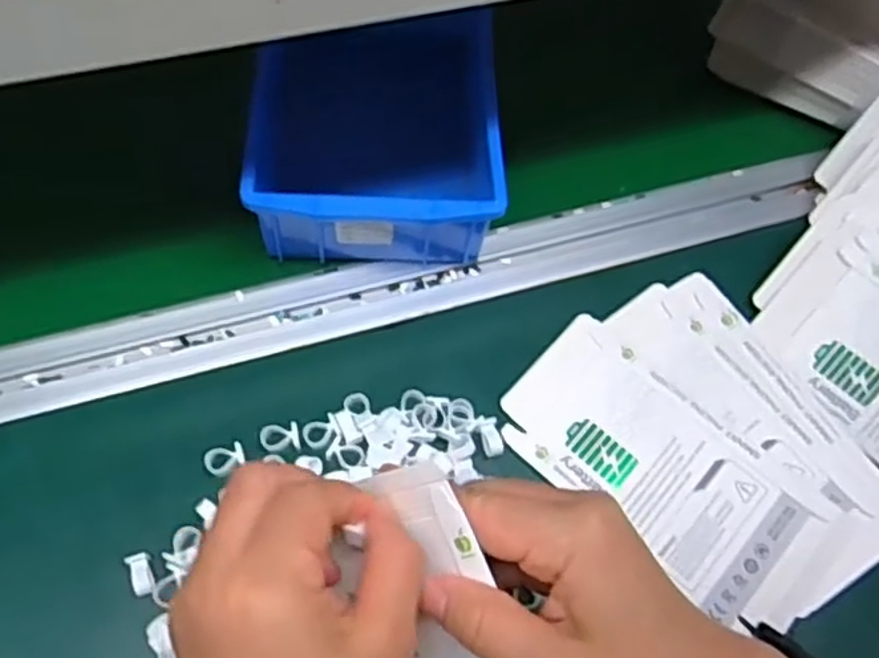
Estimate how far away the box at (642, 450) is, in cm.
41.8
